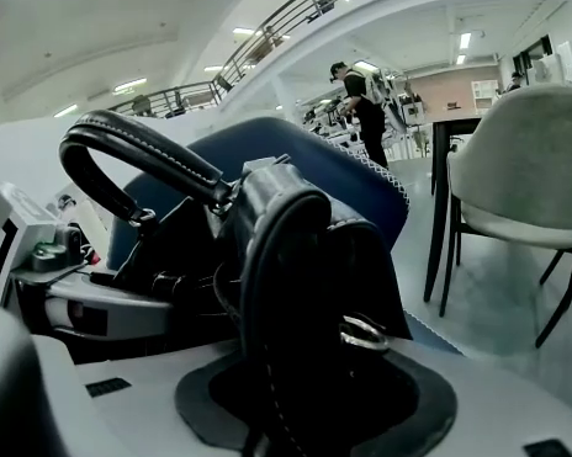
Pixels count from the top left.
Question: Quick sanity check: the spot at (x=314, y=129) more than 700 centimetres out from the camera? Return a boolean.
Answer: False

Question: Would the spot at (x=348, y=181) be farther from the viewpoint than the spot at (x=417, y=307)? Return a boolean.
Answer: False

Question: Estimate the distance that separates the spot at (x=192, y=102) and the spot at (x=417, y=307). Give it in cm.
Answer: Around 634.6 centimetres.

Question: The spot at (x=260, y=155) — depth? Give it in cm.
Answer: Around 24.2 centimetres.

